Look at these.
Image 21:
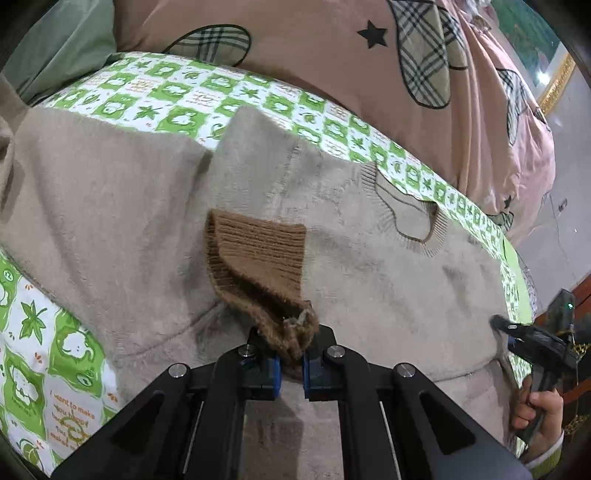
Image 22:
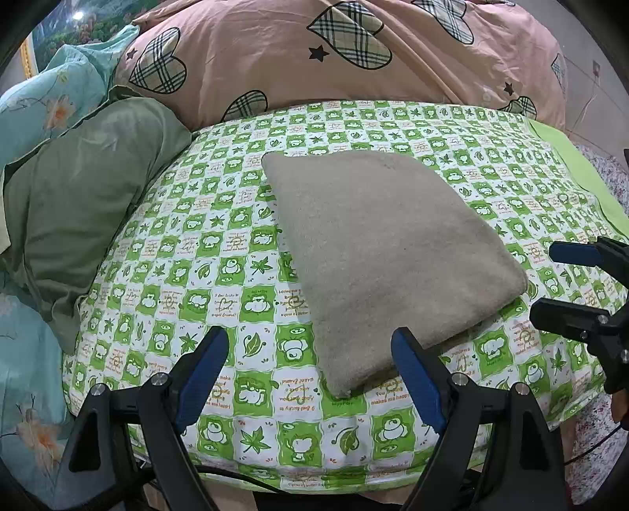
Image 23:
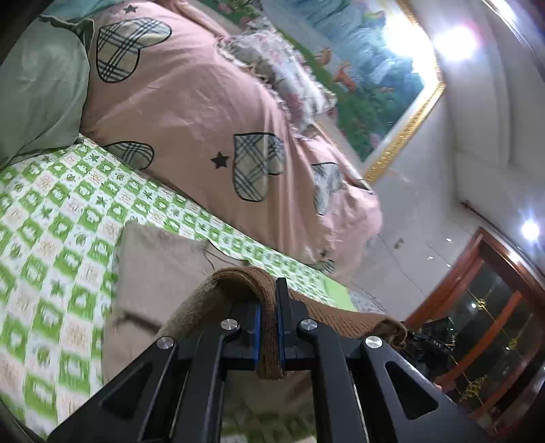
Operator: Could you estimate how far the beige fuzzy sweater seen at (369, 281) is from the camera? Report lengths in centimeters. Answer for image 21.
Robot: 17.6
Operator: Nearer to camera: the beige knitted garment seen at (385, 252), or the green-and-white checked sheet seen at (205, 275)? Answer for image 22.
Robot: beige knitted garment
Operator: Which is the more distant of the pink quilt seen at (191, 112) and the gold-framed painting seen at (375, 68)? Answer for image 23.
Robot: gold-framed painting
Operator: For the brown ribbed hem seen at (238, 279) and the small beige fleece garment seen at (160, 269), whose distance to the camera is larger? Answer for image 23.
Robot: small beige fleece garment
